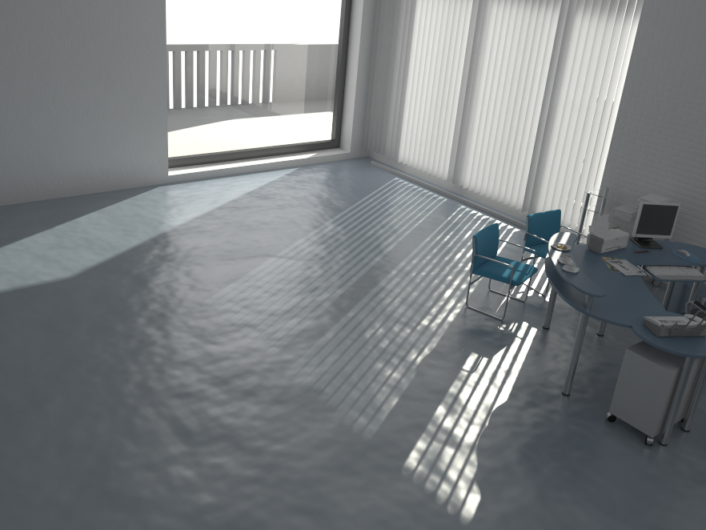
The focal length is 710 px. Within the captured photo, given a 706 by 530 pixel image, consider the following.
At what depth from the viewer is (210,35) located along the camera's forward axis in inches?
358

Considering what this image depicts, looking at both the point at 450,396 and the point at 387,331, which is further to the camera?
the point at 387,331

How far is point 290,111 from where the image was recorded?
1032 centimetres

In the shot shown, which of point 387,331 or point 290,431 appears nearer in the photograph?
point 290,431

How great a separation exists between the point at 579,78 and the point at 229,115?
182 inches

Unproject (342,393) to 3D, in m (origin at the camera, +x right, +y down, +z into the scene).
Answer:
(-0.08, 0.94, 5.20)

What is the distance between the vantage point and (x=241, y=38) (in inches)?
370

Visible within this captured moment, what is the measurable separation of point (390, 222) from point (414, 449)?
13.8ft

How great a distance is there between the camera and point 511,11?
27.4ft

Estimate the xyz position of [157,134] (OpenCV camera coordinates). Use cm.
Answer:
(-242, -161, 880)

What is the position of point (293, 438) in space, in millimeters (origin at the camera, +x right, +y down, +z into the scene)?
(-391, 1138, 4692)

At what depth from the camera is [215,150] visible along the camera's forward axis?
978 cm

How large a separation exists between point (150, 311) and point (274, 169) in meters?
4.45

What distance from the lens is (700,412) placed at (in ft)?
17.6

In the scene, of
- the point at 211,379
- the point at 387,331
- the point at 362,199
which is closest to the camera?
the point at 211,379

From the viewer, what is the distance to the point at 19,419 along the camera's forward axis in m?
4.64

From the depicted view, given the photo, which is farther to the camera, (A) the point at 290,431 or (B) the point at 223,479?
(A) the point at 290,431

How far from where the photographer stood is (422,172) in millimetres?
10286

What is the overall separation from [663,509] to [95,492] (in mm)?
3396

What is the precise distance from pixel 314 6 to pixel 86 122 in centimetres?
363

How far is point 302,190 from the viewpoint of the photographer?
936cm

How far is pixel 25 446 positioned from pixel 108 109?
493 centimetres

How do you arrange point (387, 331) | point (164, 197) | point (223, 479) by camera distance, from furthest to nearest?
1. point (164, 197)
2. point (387, 331)
3. point (223, 479)
